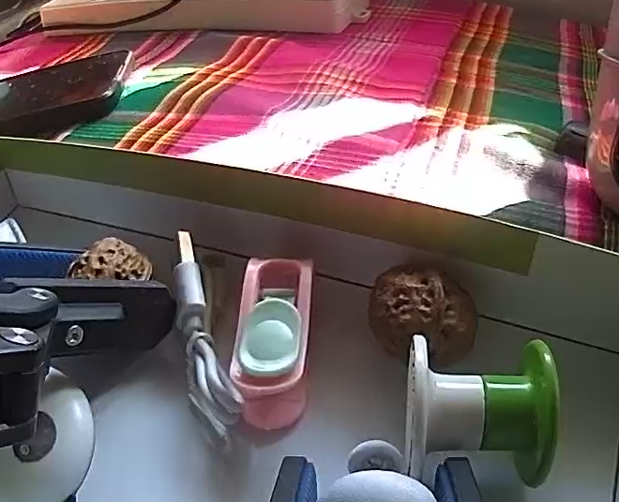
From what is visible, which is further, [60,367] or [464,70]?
[464,70]

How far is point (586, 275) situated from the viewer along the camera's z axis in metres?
0.137

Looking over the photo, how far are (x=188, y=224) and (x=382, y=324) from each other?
0.079m

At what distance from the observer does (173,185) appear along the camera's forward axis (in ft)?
0.589

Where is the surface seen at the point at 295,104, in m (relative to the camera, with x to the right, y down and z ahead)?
(-0.007, -0.070, 0.271)

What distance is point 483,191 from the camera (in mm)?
213

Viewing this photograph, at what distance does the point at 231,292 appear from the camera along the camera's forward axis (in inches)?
6.92

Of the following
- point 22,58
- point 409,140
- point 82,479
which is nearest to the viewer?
point 82,479

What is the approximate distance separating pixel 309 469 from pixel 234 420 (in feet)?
0.117

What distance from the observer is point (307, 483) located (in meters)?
0.106

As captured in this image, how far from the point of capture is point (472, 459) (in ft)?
0.420

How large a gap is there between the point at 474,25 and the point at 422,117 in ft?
0.498

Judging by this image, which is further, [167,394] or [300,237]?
[300,237]

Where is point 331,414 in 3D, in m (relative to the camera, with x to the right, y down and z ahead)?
(0.005, 0.041, 0.142)

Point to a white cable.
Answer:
(204, 358)

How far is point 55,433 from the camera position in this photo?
0.121 meters

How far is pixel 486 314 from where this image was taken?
15.9 centimetres

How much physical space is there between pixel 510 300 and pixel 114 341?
10.5 centimetres
